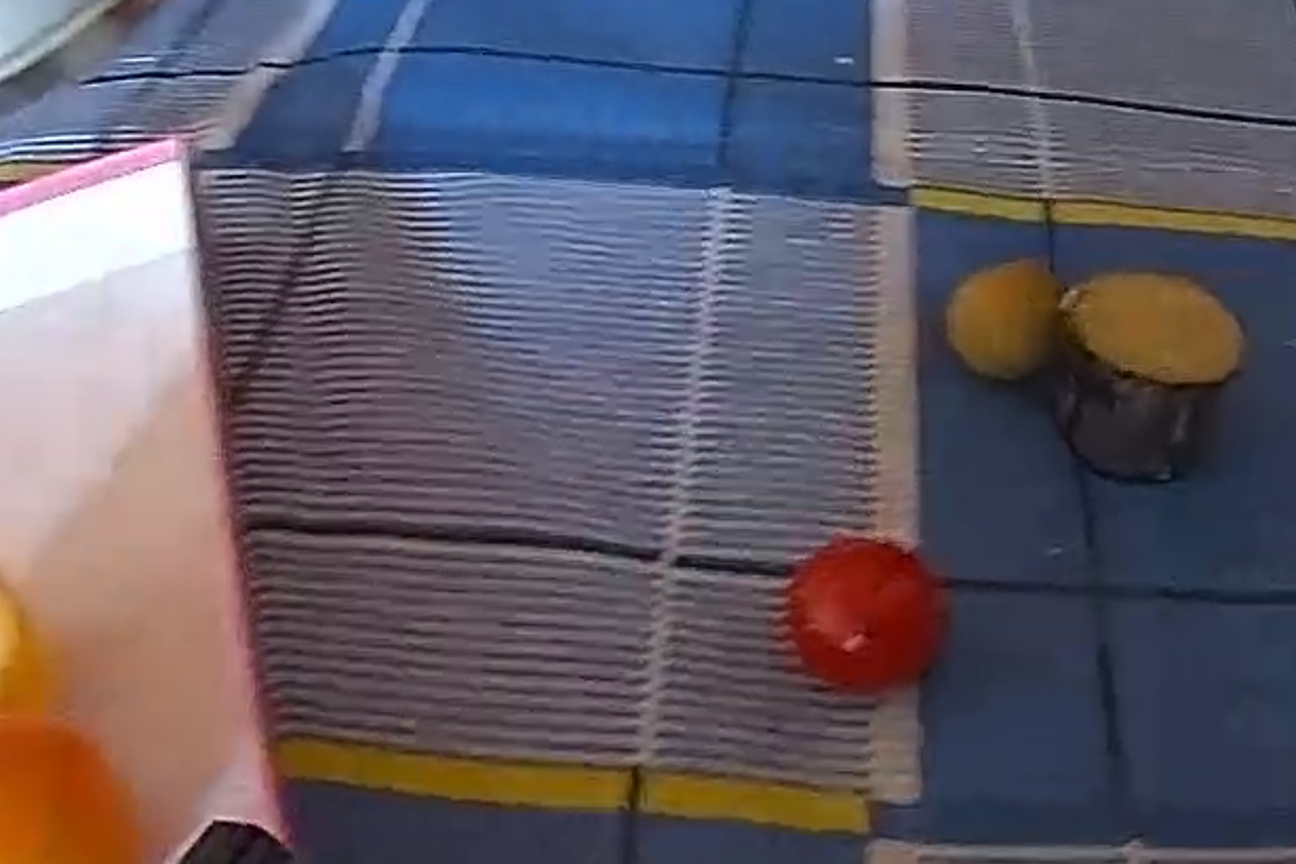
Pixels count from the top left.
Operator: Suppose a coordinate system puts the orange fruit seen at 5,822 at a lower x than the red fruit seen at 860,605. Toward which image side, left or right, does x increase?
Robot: right
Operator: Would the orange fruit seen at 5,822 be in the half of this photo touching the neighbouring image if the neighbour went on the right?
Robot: no
